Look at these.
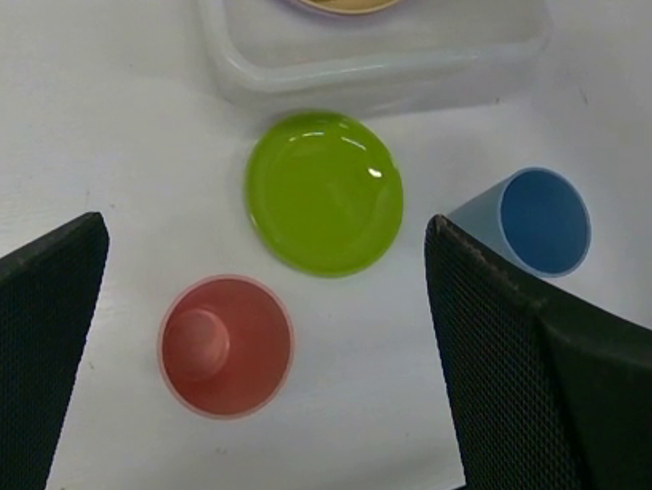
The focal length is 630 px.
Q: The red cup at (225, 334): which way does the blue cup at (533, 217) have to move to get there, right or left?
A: left
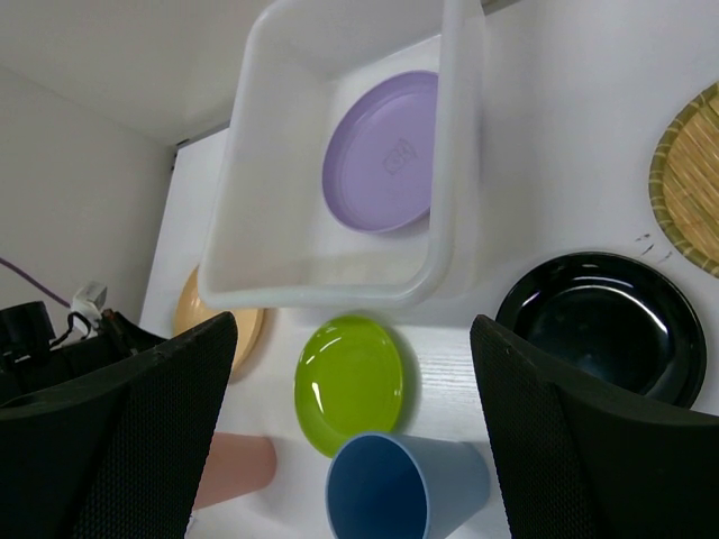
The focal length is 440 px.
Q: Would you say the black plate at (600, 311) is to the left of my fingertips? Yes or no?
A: no
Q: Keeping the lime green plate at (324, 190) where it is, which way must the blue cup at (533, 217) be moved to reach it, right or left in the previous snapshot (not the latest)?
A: left
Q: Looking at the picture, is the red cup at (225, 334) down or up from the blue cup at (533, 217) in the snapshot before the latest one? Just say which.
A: down
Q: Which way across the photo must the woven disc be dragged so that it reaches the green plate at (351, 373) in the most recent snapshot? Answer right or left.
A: left
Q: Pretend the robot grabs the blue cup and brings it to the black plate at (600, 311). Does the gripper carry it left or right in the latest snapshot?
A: right
